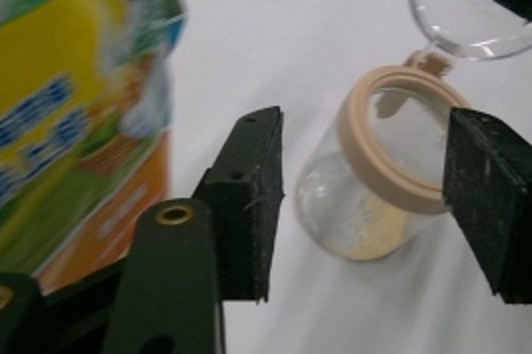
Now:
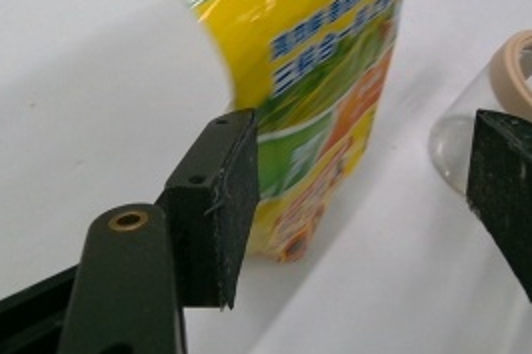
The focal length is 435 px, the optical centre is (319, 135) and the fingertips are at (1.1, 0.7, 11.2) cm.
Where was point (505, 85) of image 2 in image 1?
[350, 143]
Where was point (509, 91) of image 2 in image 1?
[353, 149]
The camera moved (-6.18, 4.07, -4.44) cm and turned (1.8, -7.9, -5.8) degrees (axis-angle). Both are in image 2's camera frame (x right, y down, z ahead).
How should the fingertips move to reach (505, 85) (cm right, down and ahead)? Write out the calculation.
Match in image 1: (350, 143)
Lens distortion: small
Corrected for the turn = (350, 143) rotated by (-1.8, 7.9, 5.8) degrees = (410, 163)
Shift in x = 410 - 505 = -95 px
Pixels from centre = 410 - 319 = 91 px
Depth = (focal length * move right - pixels from centre * move ahead) / shift = (435 * (-6.18) - 91 * (-4.44)) / (-95) = (-2688.3 - (-404.04)) / (-95) = -2284.26 / (-95) = 24.0 cm
Right of the camera = (x - centre x) * depth / focal length = (505 - 319) * 24.0 / 435 = 10.3 cm
Down from the camera = (y - centre y) * depth / focal length = (85 - 135) * 24.0 / 435 = -2.8 cm
From the fingertips = (right, down, depth) - fingertips = (10.3, -2.8, 24.0) - (1.1, 0.7, 11.2) = (9.2, -3.5, 12.8) cm
Would closing now pinch that exact spot? no
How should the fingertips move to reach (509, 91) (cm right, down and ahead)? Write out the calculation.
Match in image 1: (353, 149)
Lens distortion: small
Corrected for the turn = (353, 149) rotated by (-1.8, 7.9, 5.8) degrees = (412, 170)
Shift in x = 412 - 509 = -97 px
Pixels from centre = 412 - 319 = 93 px
Depth = (focal length * move right - pixels from centre * move ahead) / shift = (435 * (-6.18) - 93 * (-4.44)) / (-97) = (-2688.3 - (-412.92)) / (-97) = -2275.38 / (-97) = 23.5 cm
Right of the camera = (x - centre x) * depth / focal length = (509 - 319) * 23.5 / 435 = 10.3 cm
Down from the camera = (y - centre y) * depth / focal length = (91 - 135) * 23.5 / 435 = -2.4 cm
From the fingertips = (right, down, depth) - fingertips = (10.3, -2.4, 23.5) - (1.1, 0.7, 11.2) = (9.2, -3.1, 12.3) cm
Would closing now pinch that exact spot? no
